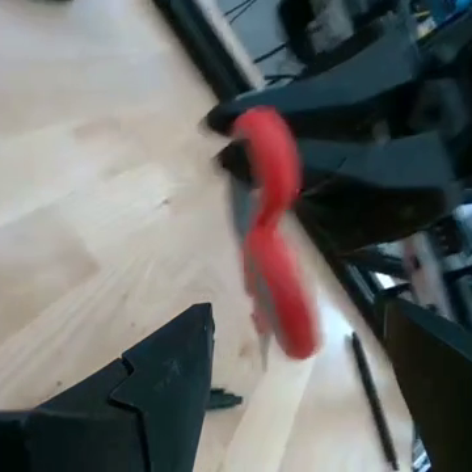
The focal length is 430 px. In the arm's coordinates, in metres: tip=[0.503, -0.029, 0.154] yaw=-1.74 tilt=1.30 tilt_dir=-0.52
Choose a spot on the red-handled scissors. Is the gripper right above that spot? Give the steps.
Red-handled scissors: pixel (285, 319)
Where the gripper would land: (296, 314)
Gap right in the picture: about -0.006 m
Gap up in the picture: about -0.004 m
Picture right, in the arm's axes = (cos(yaw), sin(yaw)) = (cos(-1.74), sin(-1.74)) = (-0.168, -0.986)
Picture up, in the arm's axes = (-sin(yaw), cos(yaw)) = (0.986, -0.168)
Move = gap right * picture right + gap up * picture up = -0.006 * (-0.168, -0.986) + (-0.004) * (0.986, -0.168) = (-0.003, 0.007) m
Target = tip + move = (0.503, -0.029) + (-0.003, 0.007) = (0.500, -0.022) m
Length of the move = sqrt((-0.003)^2 + 0.007^2) = 0.008 m
Lined up (within 0.02 m)? 0.008 < 0.02, so yes
